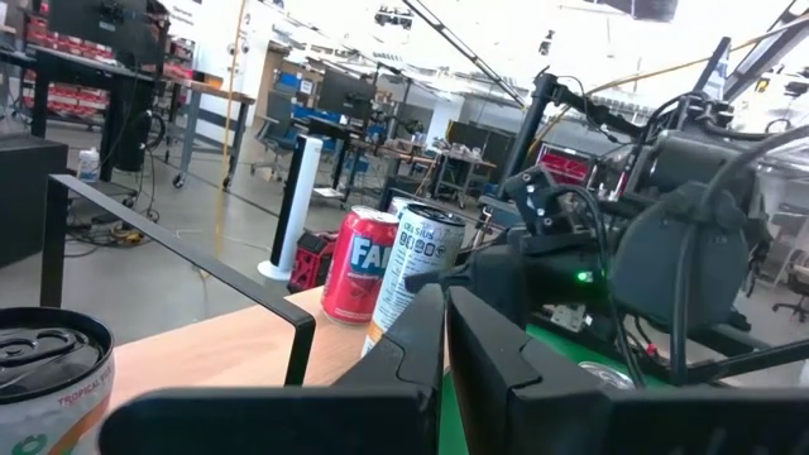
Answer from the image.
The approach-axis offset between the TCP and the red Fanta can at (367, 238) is 28.9 cm.
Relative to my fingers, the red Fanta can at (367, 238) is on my left.
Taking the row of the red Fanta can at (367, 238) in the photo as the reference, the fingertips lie below it.
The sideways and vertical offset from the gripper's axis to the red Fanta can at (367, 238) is 5.2 cm to the left and 9.2 cm down.
